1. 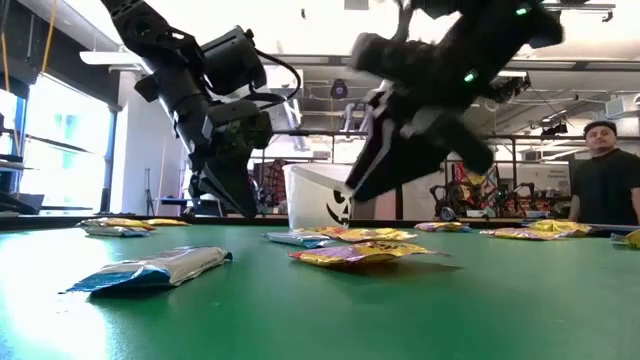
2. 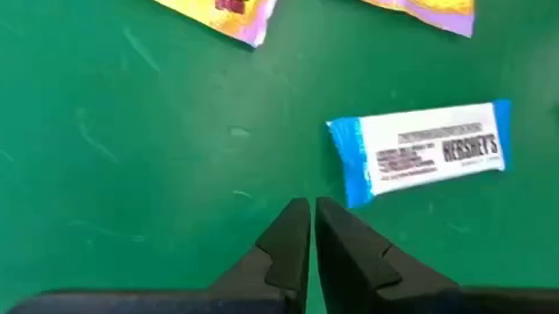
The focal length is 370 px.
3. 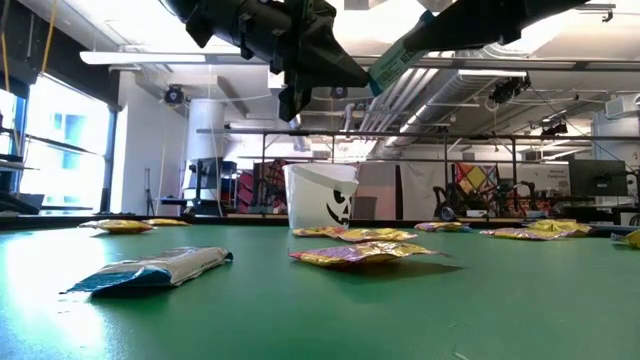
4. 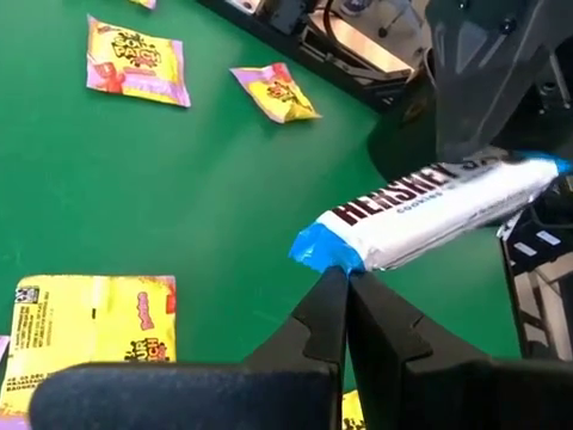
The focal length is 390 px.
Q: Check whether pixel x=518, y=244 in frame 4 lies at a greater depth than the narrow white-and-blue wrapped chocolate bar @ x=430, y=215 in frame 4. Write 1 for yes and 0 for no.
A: 1
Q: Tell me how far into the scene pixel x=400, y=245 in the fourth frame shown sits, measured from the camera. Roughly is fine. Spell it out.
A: One hundred six millimetres
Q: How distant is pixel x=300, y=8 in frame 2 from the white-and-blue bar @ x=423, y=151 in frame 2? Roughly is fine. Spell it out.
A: Seventy-five millimetres
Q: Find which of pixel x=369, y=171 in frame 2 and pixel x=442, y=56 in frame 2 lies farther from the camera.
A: Pixel x=442, y=56 in frame 2
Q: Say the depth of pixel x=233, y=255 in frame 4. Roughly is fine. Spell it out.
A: Two hundred ninety-nine millimetres
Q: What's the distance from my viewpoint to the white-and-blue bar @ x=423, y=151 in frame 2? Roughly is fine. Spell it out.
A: One hundred forty-eight millimetres
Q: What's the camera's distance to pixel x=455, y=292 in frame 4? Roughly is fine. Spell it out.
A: Three hundred ninety-four millimetres
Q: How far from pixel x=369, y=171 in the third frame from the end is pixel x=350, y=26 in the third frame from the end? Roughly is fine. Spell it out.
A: Sixty-one millimetres
